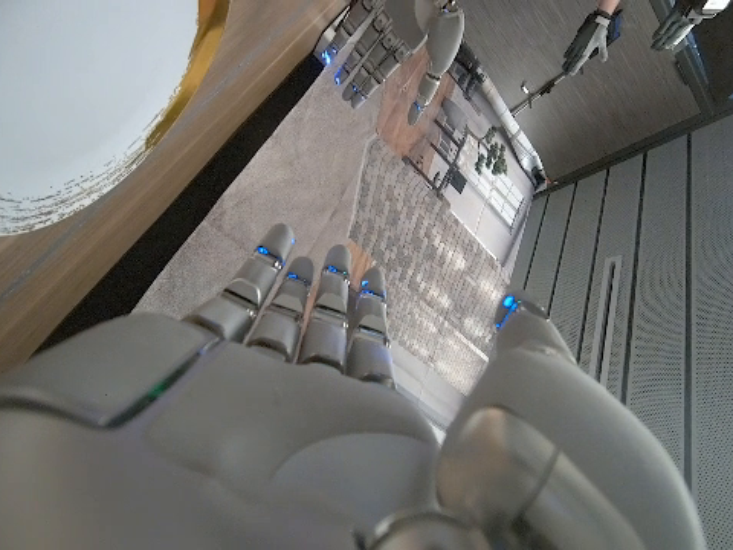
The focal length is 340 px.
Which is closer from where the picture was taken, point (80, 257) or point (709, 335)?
point (80, 257)

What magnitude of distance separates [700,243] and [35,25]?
6.592 feet

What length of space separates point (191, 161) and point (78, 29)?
40.9 centimetres

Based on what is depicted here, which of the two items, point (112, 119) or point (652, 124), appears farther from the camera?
point (652, 124)

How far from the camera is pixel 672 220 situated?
1550 mm

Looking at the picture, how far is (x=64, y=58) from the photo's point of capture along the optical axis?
22.7 centimetres

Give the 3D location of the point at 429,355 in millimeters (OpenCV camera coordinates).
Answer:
(166, 192, 862)

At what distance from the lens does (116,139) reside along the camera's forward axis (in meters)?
0.34

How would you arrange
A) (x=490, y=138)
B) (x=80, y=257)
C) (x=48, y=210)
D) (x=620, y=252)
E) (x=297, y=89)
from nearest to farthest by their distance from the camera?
(x=48, y=210) < (x=80, y=257) < (x=297, y=89) < (x=490, y=138) < (x=620, y=252)

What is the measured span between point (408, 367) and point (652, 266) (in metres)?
1.41

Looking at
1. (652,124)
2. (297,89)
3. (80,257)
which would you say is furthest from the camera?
(652,124)

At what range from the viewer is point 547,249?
210.5cm

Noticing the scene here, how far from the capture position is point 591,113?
6.549 ft

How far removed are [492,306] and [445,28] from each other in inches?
30.70

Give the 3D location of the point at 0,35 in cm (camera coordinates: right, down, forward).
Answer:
(-18.0, -10.9, 18.2)

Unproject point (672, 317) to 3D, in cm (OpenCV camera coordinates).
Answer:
(124.3, 15.8, 129.6)

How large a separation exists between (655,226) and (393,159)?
5.023ft

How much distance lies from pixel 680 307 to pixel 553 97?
134.4 cm

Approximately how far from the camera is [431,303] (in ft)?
2.94

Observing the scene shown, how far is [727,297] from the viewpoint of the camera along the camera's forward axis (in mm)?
1188

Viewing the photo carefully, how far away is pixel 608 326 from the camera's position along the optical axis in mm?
1489

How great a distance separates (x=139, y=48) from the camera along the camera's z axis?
0.28 metres

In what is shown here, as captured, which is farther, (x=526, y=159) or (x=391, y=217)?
(x=526, y=159)
